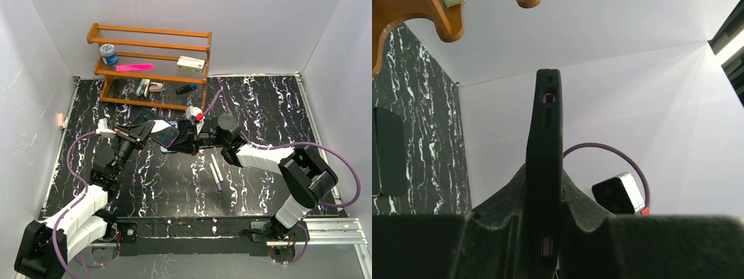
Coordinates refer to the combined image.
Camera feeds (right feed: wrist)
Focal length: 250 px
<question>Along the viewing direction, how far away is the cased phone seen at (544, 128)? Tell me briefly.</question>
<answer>9.6 cm, roughly.</answer>
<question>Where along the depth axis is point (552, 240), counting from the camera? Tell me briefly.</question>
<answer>Estimated at 9.4 cm.</answer>
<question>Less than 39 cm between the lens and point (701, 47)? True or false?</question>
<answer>false</answer>
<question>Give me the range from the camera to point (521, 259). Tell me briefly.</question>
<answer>It's roughly 8.2 cm from the lens.</answer>
